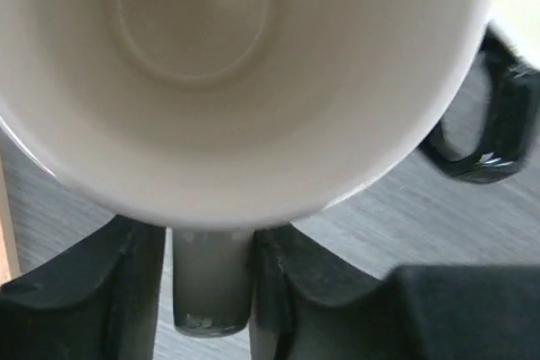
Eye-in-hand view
[request] Cutting the photo along a vertical line between the handle near [494, 162] and the mug near [214, 20], which half, right or left, would the mug near [214, 20] end up in?
[reply] left
[request] To swap the handle near [494, 162] and the mug near [214, 20], which way should someone at the camera slide the handle near [494, 162], left or right?
[reply] left
[request] Rotate this image 180 degrees: would the handle near [494, 162] then appear lower than the mug near [214, 20]?
[reply] no
